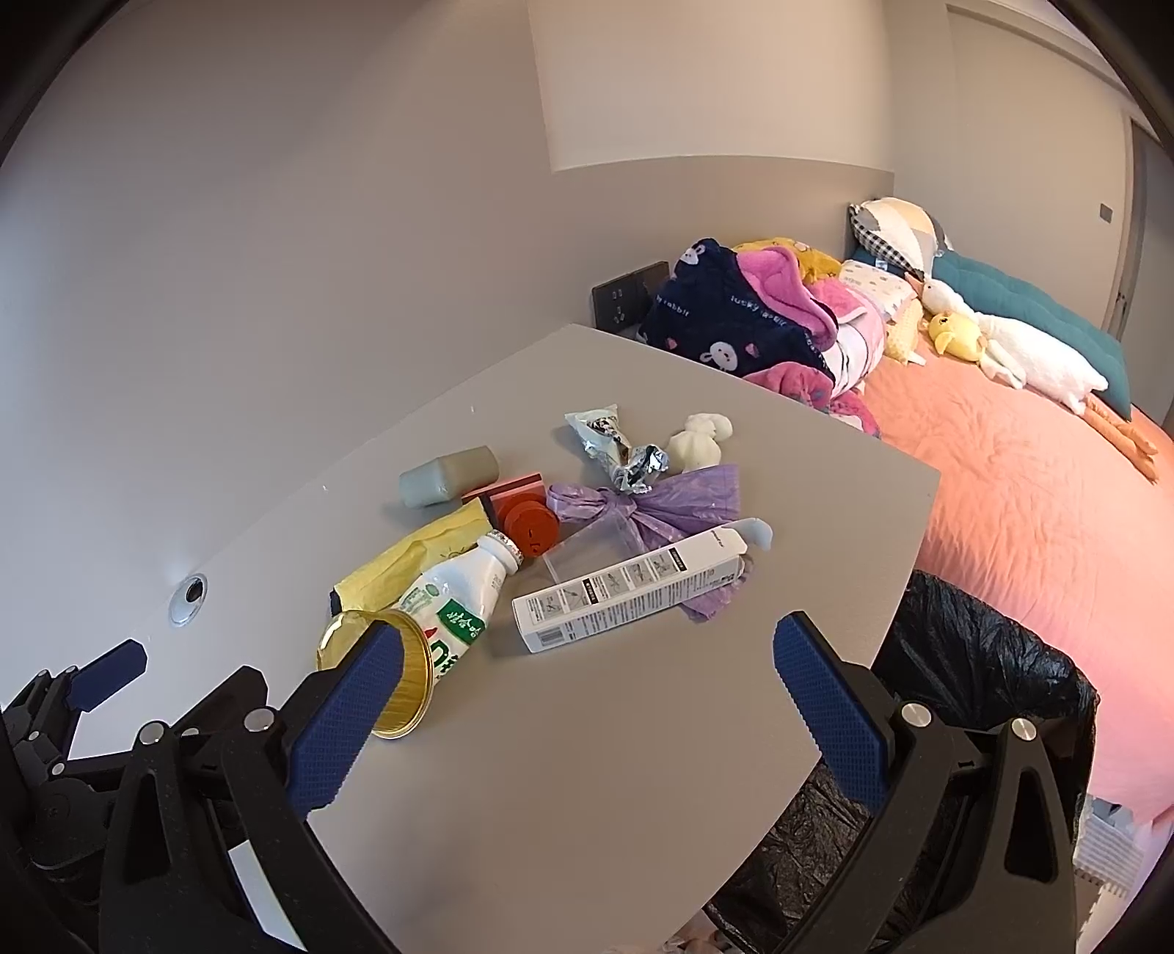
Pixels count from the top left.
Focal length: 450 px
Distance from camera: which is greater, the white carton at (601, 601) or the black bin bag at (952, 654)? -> the black bin bag
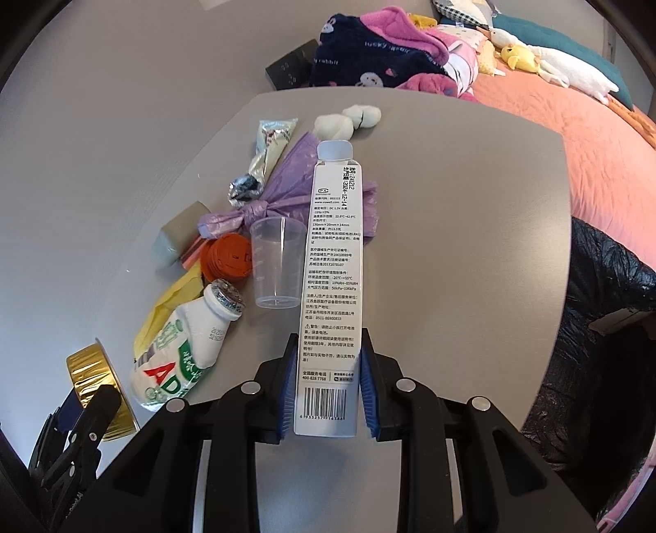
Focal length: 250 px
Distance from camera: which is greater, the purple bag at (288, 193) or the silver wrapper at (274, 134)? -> the silver wrapper
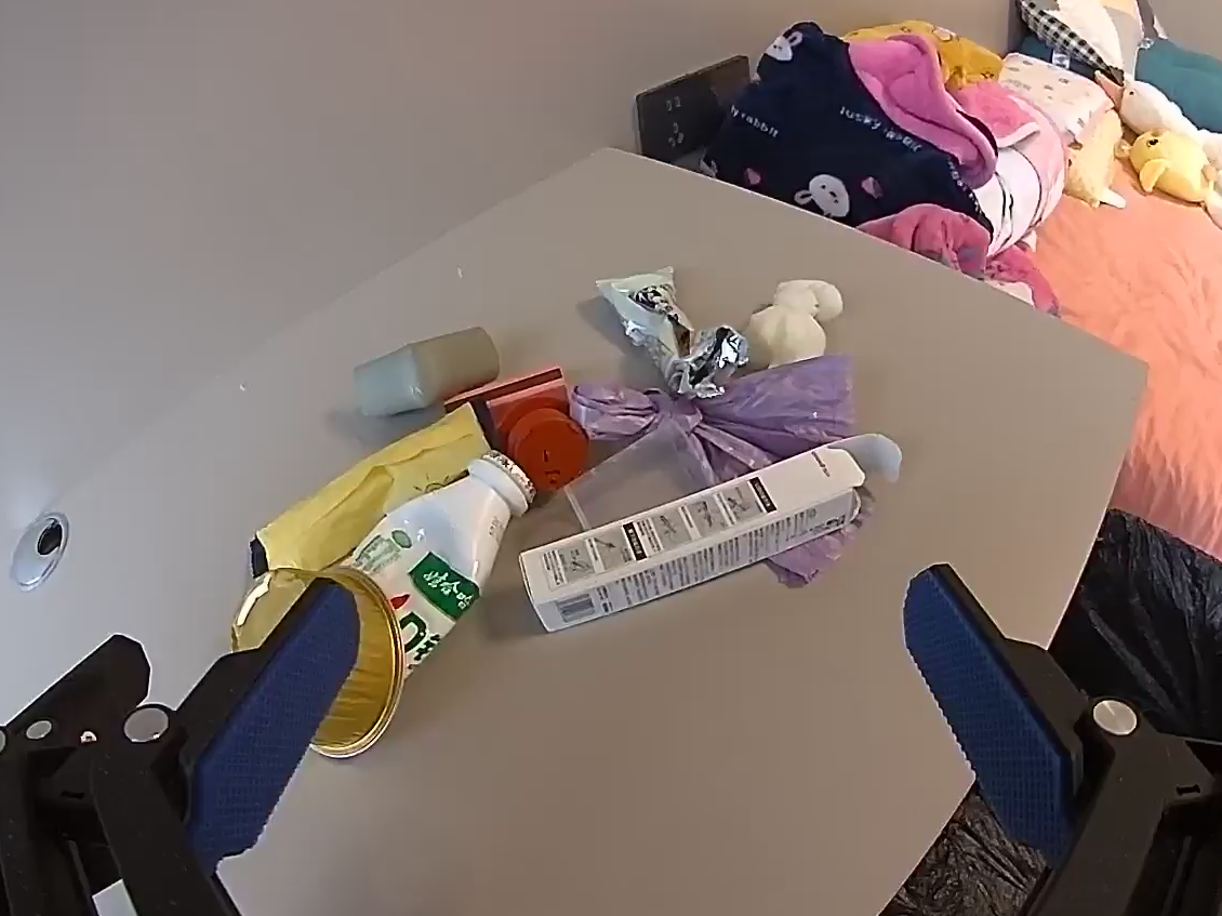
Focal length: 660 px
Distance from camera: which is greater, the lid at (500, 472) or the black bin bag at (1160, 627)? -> the black bin bag
